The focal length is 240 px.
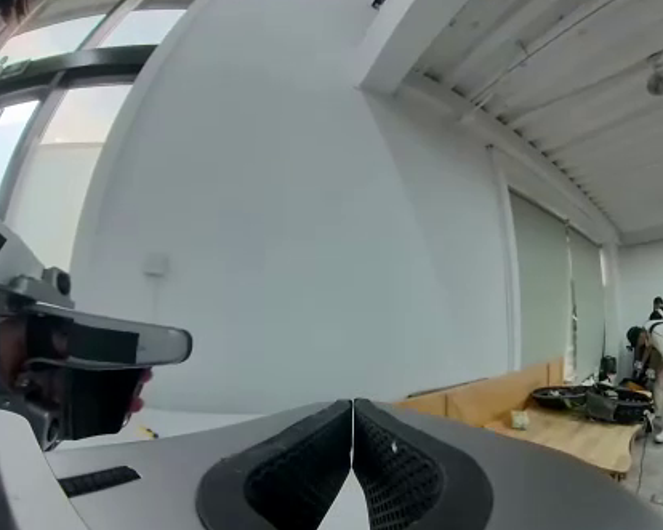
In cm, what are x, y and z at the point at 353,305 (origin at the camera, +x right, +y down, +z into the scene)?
(9.2, 17.1, 101.6)

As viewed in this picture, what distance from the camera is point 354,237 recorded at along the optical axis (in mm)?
1075

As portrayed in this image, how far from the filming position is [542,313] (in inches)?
74.40

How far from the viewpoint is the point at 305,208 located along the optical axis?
3.359 ft

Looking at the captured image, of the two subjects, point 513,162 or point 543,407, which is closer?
point 543,407

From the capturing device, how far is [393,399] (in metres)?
0.992

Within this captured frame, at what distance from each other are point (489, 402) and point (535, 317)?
1.318m

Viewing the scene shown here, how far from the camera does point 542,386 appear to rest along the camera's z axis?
1340mm

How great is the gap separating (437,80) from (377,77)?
542 millimetres

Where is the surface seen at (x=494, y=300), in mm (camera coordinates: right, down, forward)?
(1030, 212, 1333)

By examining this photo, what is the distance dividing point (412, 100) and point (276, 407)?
1.862 meters

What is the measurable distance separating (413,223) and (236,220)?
847 mm

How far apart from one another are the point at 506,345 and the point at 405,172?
1.291 meters

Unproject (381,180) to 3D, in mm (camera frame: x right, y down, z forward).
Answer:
(251, -434, 1185)

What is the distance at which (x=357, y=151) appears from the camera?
46.10 inches

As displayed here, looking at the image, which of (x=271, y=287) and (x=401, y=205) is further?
(x=401, y=205)

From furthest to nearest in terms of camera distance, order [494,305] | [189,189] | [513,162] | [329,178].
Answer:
1. [513,162]
2. [494,305]
3. [329,178]
4. [189,189]

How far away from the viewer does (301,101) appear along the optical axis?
1121 mm

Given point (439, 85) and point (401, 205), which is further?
point (439, 85)

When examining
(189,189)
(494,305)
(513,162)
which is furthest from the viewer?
(513,162)

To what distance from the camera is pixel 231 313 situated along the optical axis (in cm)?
86.2

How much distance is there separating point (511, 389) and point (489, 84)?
2084 millimetres

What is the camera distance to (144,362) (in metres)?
0.116
